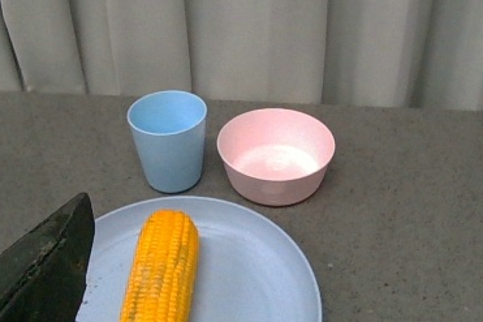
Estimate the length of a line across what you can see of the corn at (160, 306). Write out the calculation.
True span ≈ 4.9 cm
Edge pixels: (124, 299), (190, 312)
Span in the image = √((190 − 124)² + (312 − 299)²) = 67 px
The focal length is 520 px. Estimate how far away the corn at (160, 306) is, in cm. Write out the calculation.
Depth = focal length × true span ÷ span in the image = 520 × 4.9 ÷ 67 = 38.0 cm
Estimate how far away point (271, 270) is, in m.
0.43
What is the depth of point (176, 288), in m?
0.38
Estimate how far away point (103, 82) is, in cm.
70.6
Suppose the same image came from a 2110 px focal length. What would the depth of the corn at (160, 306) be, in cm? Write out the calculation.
Depth = focal length × true span ÷ span in the image = 2110 × 4.9 ÷ 67 = 154.3 cm
